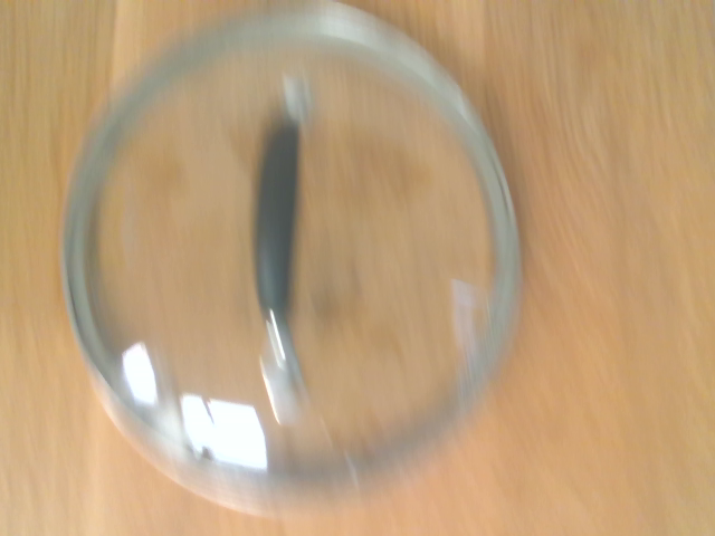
Query: Checking: how far is the whole lid at pixel (x=292, y=242) from my camera right now? Use a full sentence.
Result: The whole lid at pixel (x=292, y=242) is at a depth of 27 cm.
Query: From this photo, how wide is the whole lid at pixel (x=292, y=242)? Use a full sentence.
Result: The real-world width of the whole lid at pixel (x=292, y=242) is close to 18 cm.
